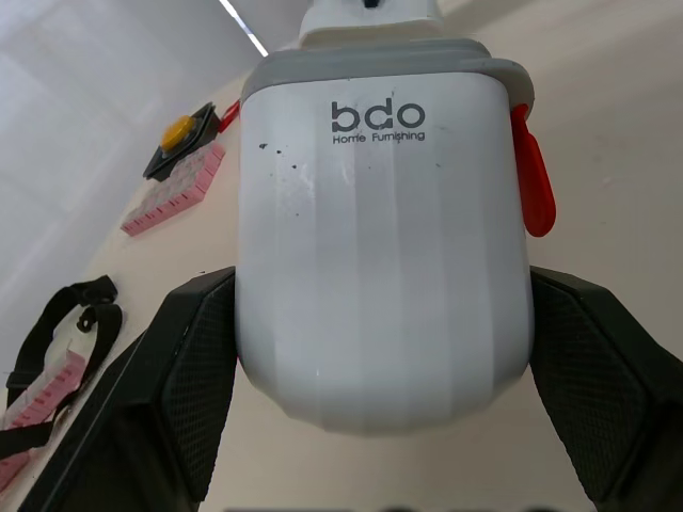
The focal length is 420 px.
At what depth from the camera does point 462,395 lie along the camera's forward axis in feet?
0.239

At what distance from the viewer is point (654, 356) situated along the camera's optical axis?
0.202ft

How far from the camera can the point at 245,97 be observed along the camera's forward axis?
96 mm

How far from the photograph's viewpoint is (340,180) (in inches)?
3.21

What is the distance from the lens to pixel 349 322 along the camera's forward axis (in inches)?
2.95

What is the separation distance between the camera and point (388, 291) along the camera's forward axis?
0.075 metres

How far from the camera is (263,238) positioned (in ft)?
0.276

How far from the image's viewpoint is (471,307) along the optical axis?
7.5 centimetres

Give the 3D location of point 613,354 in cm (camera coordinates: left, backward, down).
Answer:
(-4.1, -6.3, 1.5)

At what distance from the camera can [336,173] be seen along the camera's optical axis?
0.082m

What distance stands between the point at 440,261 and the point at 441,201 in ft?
0.038

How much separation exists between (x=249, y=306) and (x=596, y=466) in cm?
6.6

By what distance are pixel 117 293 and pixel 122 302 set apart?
1.04 inches

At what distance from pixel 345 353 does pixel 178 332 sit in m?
0.028

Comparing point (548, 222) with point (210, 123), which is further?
point (210, 123)

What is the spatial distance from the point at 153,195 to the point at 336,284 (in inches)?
20.53

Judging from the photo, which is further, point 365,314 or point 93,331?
point 93,331

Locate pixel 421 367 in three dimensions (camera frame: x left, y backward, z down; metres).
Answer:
(-0.013, -0.072, 0.019)

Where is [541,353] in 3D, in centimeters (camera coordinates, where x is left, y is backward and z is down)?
(-4.1, -8.6, 2.0)

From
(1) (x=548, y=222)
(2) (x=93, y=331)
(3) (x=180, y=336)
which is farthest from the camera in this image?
(2) (x=93, y=331)

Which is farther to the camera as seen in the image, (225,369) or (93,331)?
(93,331)

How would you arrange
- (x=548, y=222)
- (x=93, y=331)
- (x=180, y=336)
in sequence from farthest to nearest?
(x=93, y=331) → (x=548, y=222) → (x=180, y=336)
